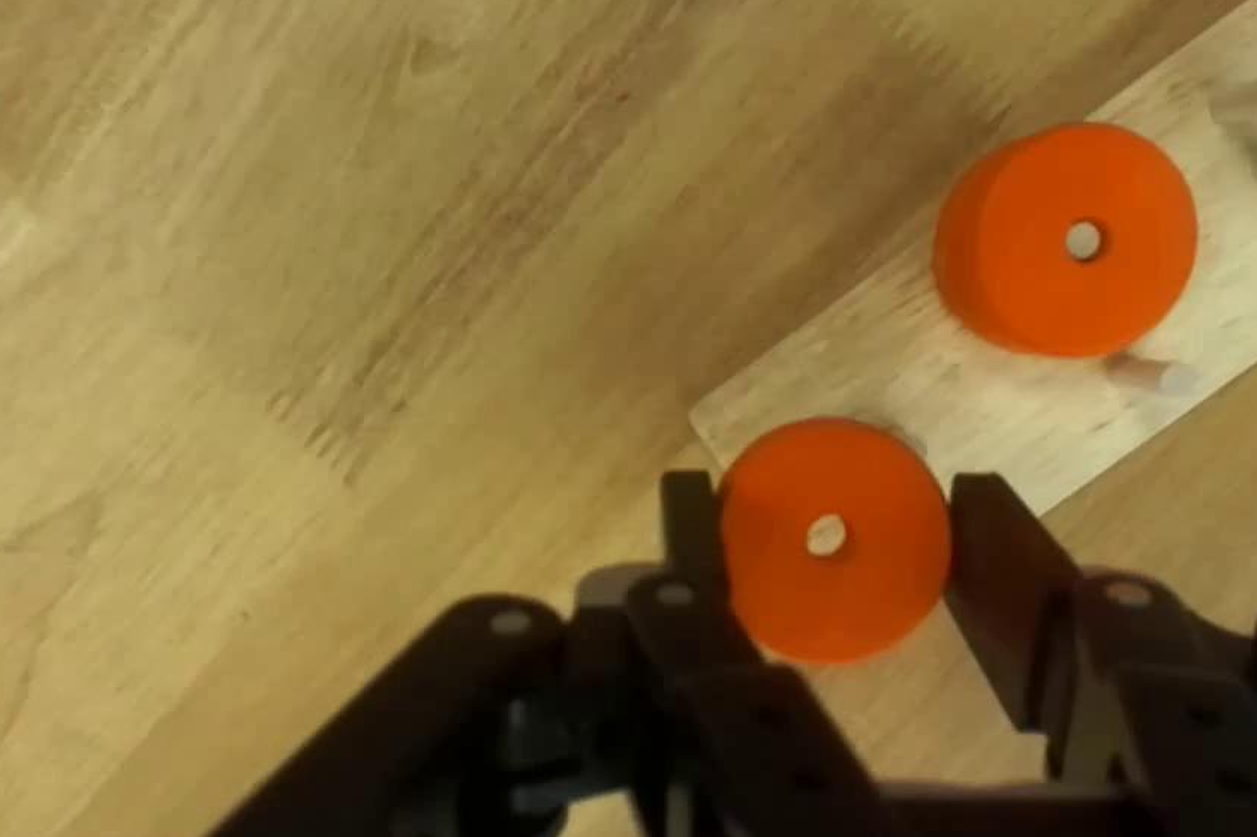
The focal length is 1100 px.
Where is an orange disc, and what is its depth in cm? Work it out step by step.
Position in the image: (839, 608)
Opposite edges: (836, 418), (836, 664)
Span in the image = 664 - 418 = 246 px
Physical span ≈ 3.5 cm
Depth = focal length × physical span / span in the image = 1100 × 3.5 / 246 = 15.7 cm
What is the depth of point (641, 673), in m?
0.117
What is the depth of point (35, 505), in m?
0.208
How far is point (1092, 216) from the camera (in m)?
0.164
